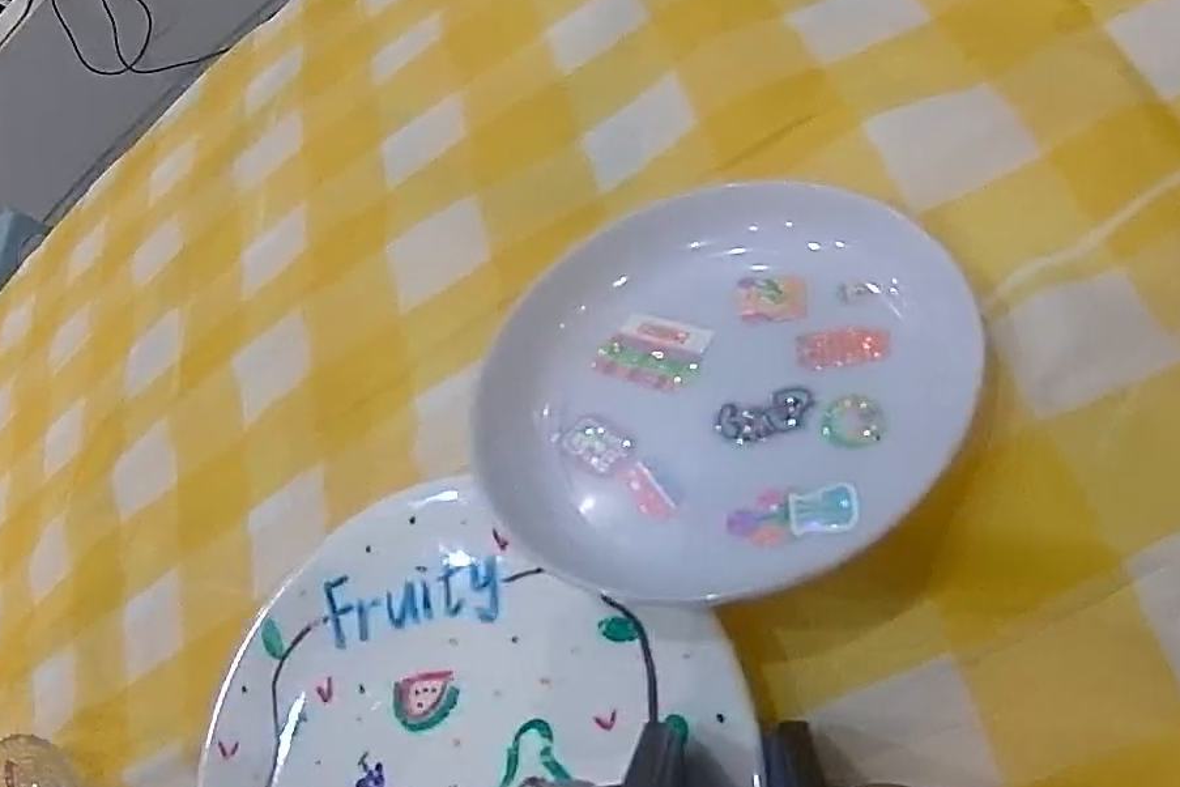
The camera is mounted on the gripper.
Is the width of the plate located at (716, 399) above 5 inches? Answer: nope
